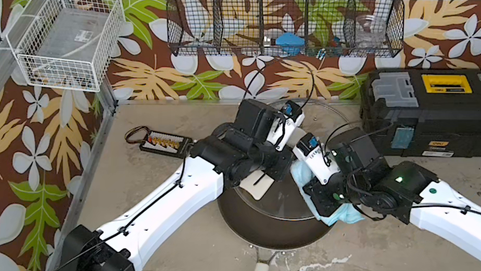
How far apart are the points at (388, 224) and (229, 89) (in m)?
0.64
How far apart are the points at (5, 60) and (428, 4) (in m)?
0.98
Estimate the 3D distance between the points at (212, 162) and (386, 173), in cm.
27.6
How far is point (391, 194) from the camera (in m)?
0.55
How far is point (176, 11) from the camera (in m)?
0.98
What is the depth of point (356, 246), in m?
0.93
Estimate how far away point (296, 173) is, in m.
0.79
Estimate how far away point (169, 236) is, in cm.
52.1
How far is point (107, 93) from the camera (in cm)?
121.0
